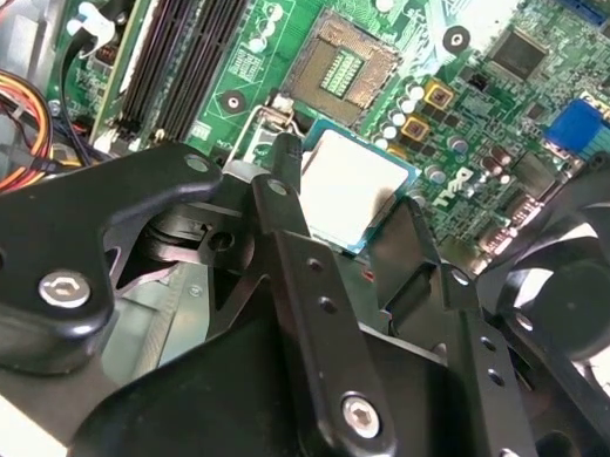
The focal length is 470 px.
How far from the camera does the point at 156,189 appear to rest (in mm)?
92

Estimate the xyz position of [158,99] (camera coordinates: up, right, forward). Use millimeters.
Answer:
(62, -69, 219)

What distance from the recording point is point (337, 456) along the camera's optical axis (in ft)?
0.190

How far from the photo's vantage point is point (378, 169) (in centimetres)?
14.6

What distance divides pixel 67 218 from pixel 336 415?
5.3cm

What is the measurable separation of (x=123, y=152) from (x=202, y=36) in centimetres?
6.4

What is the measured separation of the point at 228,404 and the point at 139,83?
0.185 m

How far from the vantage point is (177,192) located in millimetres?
96

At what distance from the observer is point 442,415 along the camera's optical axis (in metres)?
0.079

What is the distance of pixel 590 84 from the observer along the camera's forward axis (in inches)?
8.49

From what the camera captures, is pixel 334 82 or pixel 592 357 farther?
pixel 334 82

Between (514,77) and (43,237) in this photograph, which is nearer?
(43,237)

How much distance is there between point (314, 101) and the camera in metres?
0.218

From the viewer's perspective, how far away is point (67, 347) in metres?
0.062

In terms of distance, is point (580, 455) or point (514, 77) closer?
point (580, 455)

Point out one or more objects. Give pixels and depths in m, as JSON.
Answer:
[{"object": "memory sticks", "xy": [208, 42], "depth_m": 0.202}, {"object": "open socket", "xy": [345, 69], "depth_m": 0.211}, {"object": "cpu", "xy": [347, 176], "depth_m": 0.146}]

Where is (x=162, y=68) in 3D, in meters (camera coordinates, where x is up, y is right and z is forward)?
(0.073, -0.065, 0.209)

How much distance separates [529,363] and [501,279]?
0.348ft
